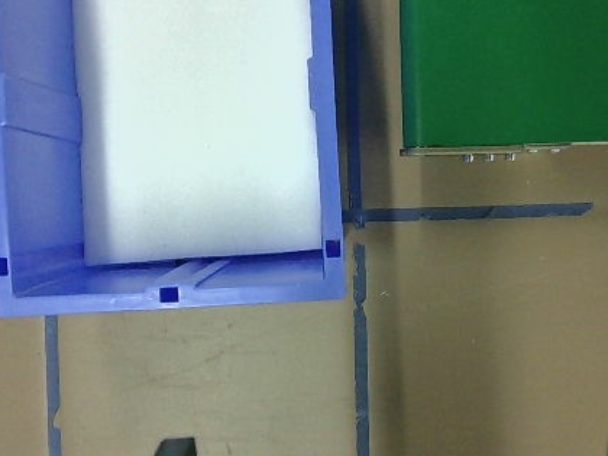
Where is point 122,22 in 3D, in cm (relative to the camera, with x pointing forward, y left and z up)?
(49.0, 13.1, 14.9)

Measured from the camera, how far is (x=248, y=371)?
535 mm

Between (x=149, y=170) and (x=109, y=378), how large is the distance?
6.79 inches

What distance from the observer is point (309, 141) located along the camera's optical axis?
485 millimetres

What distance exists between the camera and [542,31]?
17.19 inches

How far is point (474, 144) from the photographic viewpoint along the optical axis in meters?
0.441

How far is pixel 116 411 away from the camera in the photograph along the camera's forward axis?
1.781 feet

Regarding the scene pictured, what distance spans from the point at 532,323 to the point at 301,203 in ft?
0.675

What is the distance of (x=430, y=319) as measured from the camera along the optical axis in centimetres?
52.4

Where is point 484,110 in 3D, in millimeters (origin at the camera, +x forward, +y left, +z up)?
(440, -121, 79)

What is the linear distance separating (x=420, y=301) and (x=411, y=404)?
8.2cm

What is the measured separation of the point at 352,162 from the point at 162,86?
5.99 inches

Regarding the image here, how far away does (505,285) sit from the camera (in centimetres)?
51.8

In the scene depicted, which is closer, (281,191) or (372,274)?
(281,191)

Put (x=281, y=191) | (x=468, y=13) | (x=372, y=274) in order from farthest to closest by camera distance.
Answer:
(x=372, y=274)
(x=281, y=191)
(x=468, y=13)

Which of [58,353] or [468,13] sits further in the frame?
[58,353]

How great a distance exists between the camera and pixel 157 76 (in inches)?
19.31

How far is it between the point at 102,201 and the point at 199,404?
0.577 feet

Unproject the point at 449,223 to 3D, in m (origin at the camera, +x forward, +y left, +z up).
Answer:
(0.518, -0.114, 0.003)

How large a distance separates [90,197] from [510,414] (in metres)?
0.361

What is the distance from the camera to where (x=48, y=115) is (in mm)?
447

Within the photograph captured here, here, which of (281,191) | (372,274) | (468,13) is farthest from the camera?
(372,274)

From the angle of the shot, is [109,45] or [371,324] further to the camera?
[371,324]
